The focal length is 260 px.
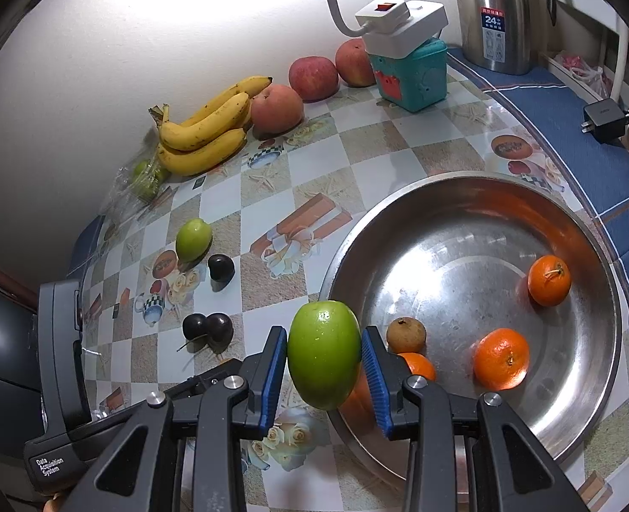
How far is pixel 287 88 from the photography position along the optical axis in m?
0.29

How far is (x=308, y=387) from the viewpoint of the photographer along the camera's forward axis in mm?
107

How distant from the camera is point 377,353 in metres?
0.10

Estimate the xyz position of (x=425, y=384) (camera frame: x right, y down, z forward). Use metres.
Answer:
(0.036, 0.041, 0.072)

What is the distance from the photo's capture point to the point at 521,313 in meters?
0.14

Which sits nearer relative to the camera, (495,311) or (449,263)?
(495,311)

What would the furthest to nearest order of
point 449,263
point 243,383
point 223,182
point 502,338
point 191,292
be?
1. point 223,182
2. point 191,292
3. point 449,263
4. point 502,338
5. point 243,383

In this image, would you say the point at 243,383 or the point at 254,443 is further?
the point at 254,443

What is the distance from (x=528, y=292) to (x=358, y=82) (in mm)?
346

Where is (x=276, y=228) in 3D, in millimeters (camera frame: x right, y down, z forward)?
(-38, -28, 260)

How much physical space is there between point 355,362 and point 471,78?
41.2 centimetres

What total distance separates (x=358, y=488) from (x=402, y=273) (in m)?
0.17

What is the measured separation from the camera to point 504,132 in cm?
21.1

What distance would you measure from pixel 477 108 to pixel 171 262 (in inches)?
17.26

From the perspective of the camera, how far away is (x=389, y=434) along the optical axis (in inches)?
2.39

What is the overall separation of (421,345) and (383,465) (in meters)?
0.08

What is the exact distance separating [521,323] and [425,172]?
0.16 m

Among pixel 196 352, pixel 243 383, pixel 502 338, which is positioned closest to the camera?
pixel 243 383

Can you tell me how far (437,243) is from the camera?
0.19 m

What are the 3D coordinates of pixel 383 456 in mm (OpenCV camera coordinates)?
(42, 122, 120)

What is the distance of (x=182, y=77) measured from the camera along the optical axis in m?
0.34

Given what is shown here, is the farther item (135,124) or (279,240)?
(135,124)

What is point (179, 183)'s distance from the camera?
39.1cm
